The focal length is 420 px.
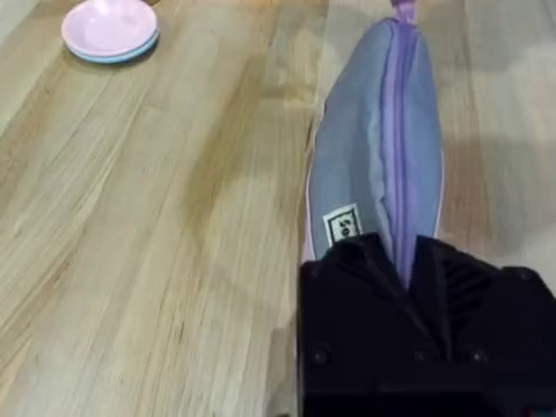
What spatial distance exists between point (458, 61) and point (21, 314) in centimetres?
39.4

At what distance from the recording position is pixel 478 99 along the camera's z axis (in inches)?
14.14

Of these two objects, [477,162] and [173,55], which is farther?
[173,55]

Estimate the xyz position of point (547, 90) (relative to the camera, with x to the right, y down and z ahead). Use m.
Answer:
(0.238, -0.104, 0.367)

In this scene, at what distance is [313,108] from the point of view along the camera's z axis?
0.347 meters

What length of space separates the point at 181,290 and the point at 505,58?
0.354 meters

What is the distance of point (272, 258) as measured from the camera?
27.5 cm

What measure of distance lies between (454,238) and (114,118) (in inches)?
10.64

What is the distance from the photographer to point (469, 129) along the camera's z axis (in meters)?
0.340

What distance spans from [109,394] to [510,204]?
0.949 feet

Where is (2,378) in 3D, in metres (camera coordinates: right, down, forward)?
(-0.150, 0.093, 0.233)

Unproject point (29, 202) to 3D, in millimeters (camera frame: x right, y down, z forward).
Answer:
(-170, -4, 293)

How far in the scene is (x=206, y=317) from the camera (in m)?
0.253

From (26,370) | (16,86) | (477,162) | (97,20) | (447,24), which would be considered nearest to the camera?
(26,370)

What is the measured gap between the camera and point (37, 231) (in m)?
0.282

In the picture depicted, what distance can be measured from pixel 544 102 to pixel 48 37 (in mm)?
441

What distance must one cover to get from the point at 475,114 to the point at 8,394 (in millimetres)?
377

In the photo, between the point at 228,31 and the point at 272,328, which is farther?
the point at 228,31

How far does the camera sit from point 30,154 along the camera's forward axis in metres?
0.314

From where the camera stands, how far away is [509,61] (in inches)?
15.20

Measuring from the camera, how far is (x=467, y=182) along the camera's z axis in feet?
1.022

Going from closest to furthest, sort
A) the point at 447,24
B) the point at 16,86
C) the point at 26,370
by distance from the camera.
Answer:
the point at 26,370, the point at 16,86, the point at 447,24

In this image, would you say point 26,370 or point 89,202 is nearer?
point 26,370
